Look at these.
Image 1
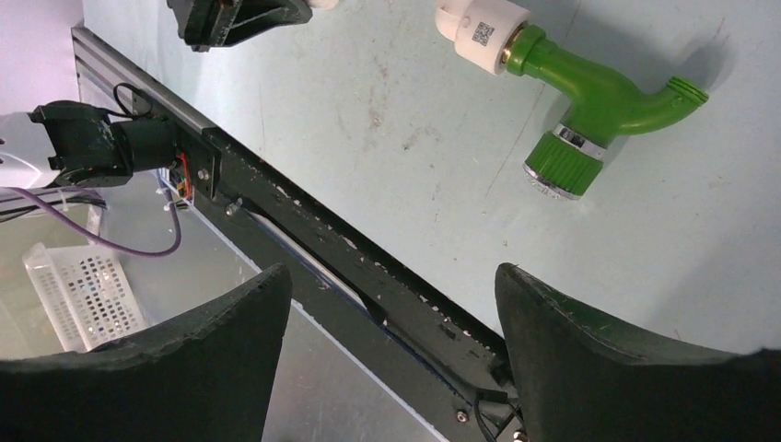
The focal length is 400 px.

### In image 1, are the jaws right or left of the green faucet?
left

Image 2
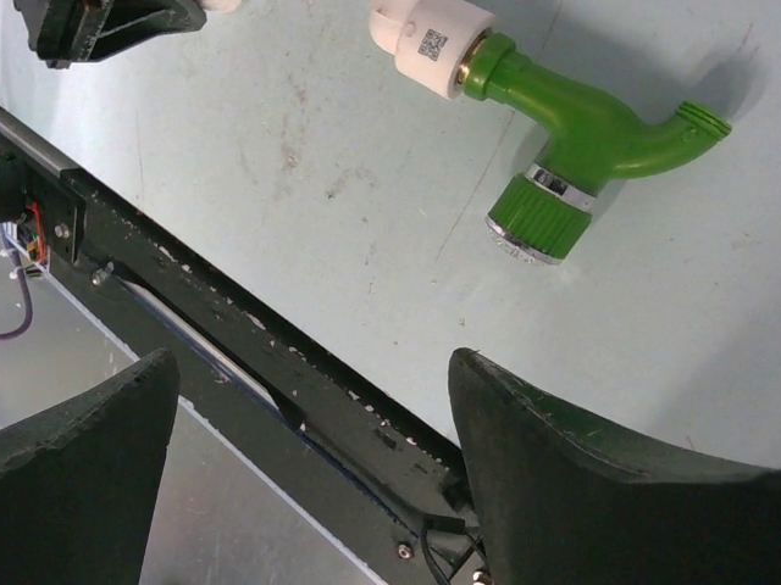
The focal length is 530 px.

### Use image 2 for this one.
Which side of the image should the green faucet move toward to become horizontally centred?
left

